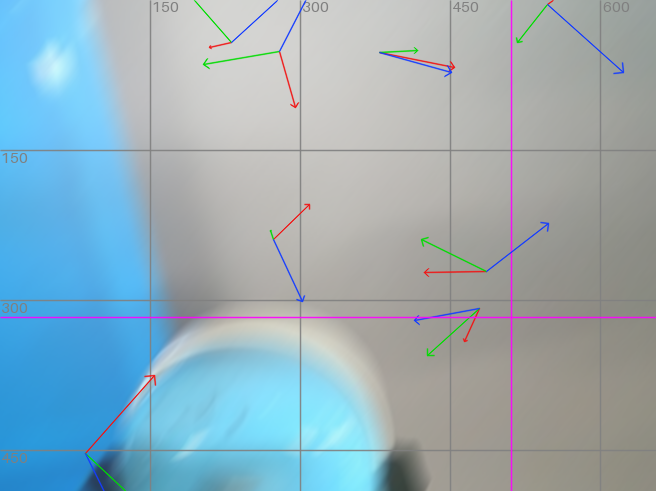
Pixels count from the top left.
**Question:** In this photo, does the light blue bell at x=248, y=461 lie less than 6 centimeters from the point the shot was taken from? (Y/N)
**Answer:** N

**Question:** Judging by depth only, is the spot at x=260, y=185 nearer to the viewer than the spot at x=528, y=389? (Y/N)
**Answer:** Y

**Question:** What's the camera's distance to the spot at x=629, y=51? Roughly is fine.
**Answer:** It's about 23 centimeters away.

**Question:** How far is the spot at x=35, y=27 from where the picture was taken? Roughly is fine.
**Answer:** About 21 centimeters.

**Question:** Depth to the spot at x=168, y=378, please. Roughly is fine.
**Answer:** About 13 centimeters.

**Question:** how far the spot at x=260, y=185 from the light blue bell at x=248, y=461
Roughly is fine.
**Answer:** They're about 13 centimeters apart.

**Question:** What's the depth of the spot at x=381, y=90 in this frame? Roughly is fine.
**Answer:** Roughly 23 centimeters.

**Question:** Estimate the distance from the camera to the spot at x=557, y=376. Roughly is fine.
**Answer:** Approximately 27 centimeters.

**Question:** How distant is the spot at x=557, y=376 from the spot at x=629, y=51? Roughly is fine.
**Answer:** Close to 13 centimeters.

